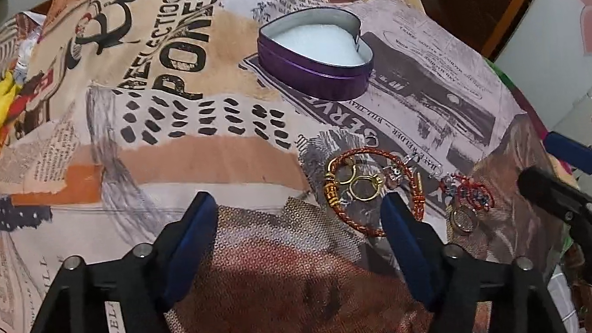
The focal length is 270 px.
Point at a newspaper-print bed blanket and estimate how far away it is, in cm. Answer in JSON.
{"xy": [146, 103], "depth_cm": 15.7}
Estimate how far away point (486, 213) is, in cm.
15.7
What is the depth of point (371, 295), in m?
0.112
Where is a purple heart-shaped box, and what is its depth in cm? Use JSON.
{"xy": [316, 78], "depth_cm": 20.5}
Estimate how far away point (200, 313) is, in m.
0.088
